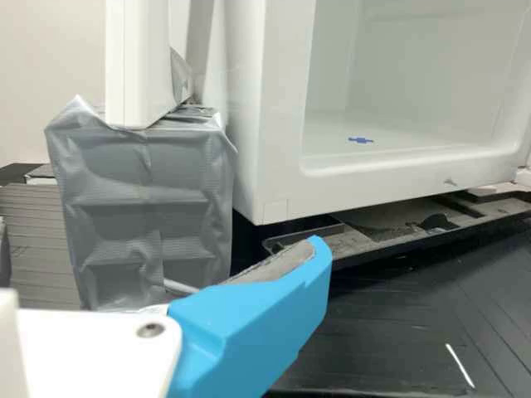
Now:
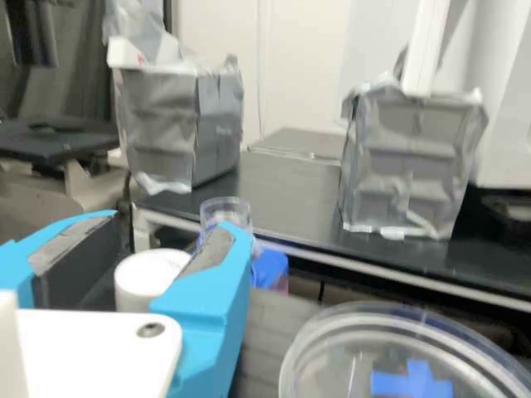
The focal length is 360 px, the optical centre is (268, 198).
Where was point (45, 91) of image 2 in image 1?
out of view
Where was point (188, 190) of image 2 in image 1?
out of view
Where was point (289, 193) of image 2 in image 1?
[35, 259]
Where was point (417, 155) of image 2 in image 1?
[157, 206]
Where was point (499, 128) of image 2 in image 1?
[265, 153]
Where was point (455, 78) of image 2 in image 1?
[219, 89]
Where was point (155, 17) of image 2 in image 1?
out of view
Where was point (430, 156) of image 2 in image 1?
[174, 205]
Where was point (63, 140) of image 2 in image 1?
out of view
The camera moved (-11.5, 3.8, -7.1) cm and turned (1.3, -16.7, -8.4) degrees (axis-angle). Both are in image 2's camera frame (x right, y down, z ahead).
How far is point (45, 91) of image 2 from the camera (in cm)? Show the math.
Same point in image 1: out of view, so can't triangulate
Depth by eye ≈ 105.6 cm
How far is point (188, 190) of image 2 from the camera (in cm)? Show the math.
Same point in image 1: out of view, so can't triangulate
Depth by eye ≈ 36.0 cm
